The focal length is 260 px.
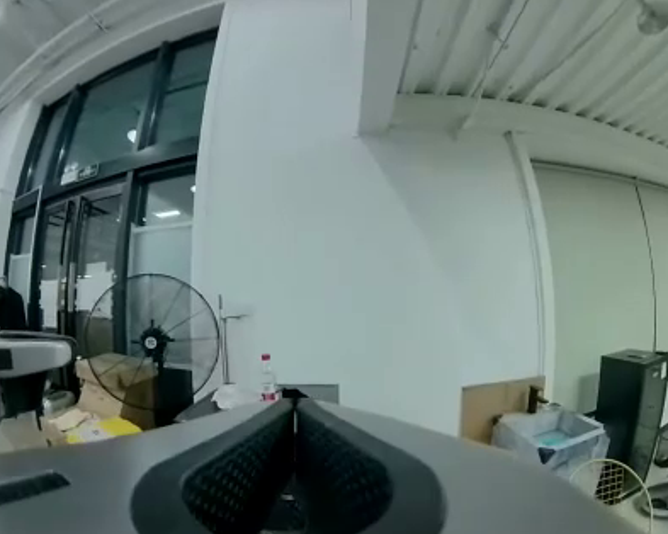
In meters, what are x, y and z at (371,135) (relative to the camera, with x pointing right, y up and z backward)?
(0.270, 0.898, -1.675)

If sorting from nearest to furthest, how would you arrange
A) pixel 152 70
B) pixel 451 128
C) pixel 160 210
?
pixel 451 128
pixel 160 210
pixel 152 70

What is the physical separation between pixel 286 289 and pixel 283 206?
53.5 cm

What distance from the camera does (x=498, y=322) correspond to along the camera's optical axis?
150.4 cm

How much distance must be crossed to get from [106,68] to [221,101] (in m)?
2.772

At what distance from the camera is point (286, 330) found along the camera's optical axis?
150.1cm

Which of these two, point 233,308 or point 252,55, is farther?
point 252,55

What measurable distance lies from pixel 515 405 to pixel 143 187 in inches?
140.75

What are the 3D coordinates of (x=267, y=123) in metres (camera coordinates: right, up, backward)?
(-0.456, 1.051, -1.700)

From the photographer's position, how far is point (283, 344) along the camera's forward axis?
149.0 cm

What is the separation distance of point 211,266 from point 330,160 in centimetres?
104.9

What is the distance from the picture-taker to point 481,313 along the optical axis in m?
1.513

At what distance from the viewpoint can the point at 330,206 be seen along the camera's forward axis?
160.5cm

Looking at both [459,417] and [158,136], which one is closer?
[459,417]

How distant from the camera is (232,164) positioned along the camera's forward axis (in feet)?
5.438

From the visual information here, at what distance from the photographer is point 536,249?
1.559 meters

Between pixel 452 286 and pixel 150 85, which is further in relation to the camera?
pixel 150 85

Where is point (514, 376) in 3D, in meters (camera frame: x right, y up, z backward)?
(1.188, -0.688, -1.450)

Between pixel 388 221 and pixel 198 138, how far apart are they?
70.29 inches

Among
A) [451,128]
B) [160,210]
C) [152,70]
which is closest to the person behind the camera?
[451,128]

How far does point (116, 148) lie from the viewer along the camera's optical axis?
85.07 inches

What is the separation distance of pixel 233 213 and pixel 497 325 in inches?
72.68

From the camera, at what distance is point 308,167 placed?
1644mm
